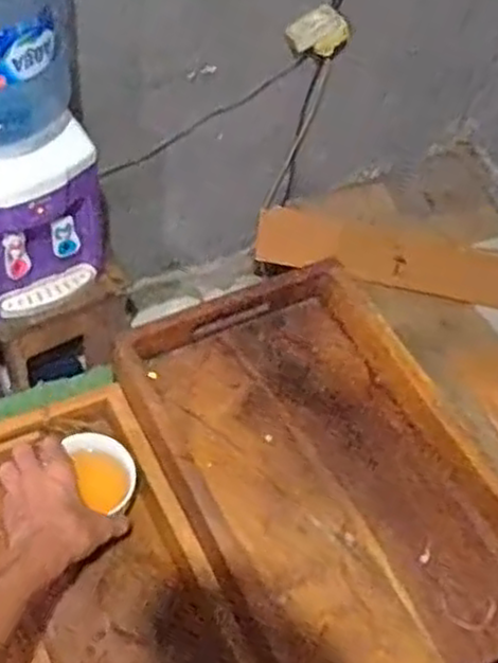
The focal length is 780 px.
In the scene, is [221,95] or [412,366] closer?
[412,366]

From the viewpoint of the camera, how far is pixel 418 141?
2258 mm

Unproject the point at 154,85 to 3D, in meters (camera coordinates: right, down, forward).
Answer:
(-0.210, -0.534, 1.665)

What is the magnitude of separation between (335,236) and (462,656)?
155.5 cm

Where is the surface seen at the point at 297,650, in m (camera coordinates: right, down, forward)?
(0.035, 0.251, 0.624)

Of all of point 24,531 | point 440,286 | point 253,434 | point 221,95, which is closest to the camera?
point 24,531

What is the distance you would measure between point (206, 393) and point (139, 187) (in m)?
1.22

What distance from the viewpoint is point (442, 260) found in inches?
83.52

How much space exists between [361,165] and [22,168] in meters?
1.24

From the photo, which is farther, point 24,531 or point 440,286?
point 440,286

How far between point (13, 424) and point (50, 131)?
2.533 feet

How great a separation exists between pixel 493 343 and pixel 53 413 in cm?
147.5

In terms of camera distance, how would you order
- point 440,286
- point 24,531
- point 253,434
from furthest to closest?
1. point 440,286
2. point 253,434
3. point 24,531

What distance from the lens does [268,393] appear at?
0.75 meters

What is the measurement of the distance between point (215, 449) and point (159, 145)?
1240 mm

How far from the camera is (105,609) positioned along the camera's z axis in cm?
65.7

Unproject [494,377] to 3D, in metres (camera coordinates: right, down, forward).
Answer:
(0.558, 0.107, 1.904)

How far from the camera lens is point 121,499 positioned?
65.6cm

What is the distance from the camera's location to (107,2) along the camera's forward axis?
4.749 ft

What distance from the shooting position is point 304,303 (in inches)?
31.84

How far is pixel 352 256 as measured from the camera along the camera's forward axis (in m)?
2.08

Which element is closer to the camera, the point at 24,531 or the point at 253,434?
the point at 24,531

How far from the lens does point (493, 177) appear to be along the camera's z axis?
2.23m
